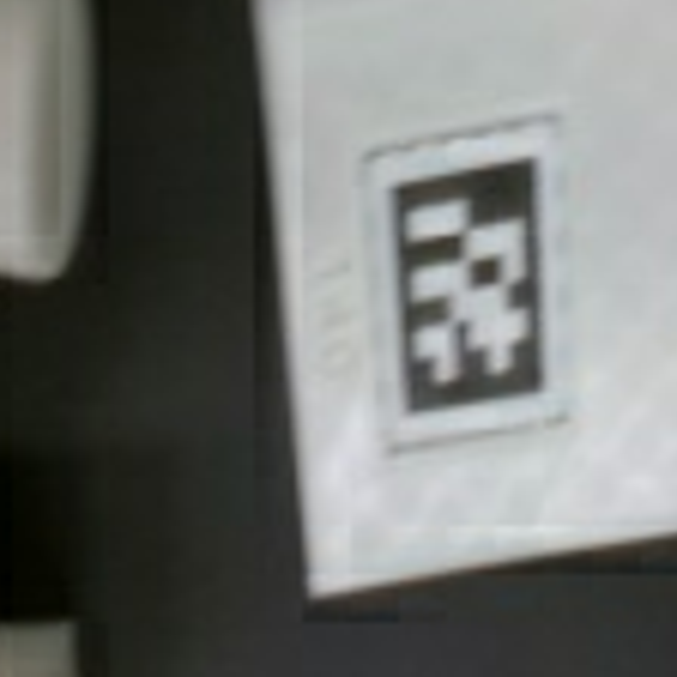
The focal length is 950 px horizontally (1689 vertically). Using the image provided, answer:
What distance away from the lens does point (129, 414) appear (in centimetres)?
15.4

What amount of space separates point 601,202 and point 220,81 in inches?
2.18

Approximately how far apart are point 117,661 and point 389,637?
46 mm

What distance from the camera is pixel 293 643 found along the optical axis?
16.2 centimetres

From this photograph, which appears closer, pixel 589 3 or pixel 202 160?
pixel 589 3

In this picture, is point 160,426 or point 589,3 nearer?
point 589,3

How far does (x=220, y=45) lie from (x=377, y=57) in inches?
1.04

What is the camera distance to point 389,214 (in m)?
0.130

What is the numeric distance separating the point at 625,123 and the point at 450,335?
0.029m

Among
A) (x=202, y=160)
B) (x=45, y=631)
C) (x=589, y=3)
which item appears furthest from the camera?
(x=45, y=631)

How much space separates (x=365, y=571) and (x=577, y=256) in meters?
0.041

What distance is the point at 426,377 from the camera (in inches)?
5.31

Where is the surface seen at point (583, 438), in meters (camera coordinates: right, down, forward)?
(0.035, 0.008, 0.134)

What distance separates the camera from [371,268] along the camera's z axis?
13.2 centimetres

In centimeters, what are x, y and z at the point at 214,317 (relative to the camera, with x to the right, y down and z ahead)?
(-1.9, -0.2, 14.9)

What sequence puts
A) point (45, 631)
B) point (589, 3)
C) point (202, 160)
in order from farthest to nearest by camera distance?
point (45, 631) > point (202, 160) > point (589, 3)

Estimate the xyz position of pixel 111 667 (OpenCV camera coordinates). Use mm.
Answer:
(-38, 31, 166)

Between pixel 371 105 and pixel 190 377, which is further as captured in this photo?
pixel 190 377

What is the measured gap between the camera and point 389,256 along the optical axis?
0.131m

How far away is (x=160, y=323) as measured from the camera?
150 millimetres

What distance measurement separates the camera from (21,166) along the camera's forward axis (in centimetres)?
10.4

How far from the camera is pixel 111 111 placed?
14.2 centimetres

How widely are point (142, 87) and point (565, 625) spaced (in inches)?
3.25
